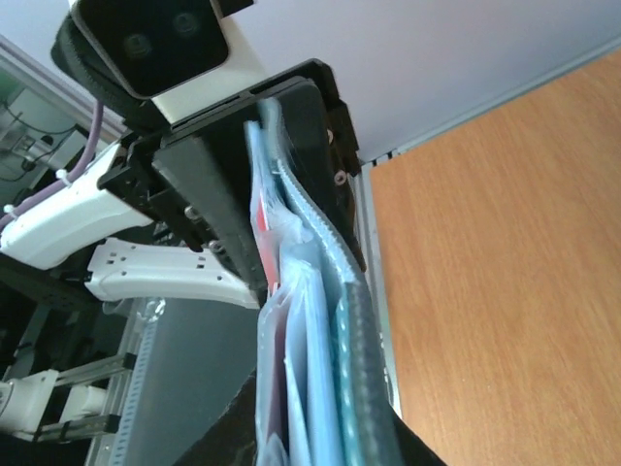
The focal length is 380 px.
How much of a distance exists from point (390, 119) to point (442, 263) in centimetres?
28.7

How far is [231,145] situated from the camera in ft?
0.461

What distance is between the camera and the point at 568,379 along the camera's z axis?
0.340m

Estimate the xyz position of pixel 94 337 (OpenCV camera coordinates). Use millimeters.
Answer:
(-1541, 774, 2735)

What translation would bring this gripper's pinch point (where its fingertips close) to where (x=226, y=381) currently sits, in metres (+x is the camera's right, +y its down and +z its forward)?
(-0.127, 0.201, 0.496)

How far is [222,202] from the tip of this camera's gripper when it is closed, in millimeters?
63

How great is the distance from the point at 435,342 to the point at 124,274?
357 millimetres

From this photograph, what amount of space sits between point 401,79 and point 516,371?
434 mm

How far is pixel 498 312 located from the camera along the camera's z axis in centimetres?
40.6

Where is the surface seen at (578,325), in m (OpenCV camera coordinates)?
(0.256, 0.090, 0.356)

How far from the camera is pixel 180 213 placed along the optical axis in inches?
7.56

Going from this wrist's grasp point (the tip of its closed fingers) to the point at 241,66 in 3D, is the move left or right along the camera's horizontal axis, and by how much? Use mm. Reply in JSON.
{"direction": "left", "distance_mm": 27}

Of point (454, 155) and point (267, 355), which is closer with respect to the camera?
point (267, 355)

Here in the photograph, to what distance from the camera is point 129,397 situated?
0.714 metres

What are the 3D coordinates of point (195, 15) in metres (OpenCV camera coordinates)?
(-0.038, -0.073, 0.129)

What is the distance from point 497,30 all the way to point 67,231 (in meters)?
0.586

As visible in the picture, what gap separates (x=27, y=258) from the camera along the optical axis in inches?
14.75

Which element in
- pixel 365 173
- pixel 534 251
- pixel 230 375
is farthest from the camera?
pixel 365 173

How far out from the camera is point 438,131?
0.621 meters

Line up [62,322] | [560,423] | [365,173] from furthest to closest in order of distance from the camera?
[62,322] > [365,173] > [560,423]

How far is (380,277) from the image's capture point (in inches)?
20.45

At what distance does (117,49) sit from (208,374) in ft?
1.929

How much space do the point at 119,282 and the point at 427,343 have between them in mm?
353

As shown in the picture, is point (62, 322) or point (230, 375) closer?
point (230, 375)

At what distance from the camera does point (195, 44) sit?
0.136m

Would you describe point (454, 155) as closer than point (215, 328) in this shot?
Yes

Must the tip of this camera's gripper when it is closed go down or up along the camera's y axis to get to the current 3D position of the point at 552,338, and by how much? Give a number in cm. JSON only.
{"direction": "down", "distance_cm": 7.0}
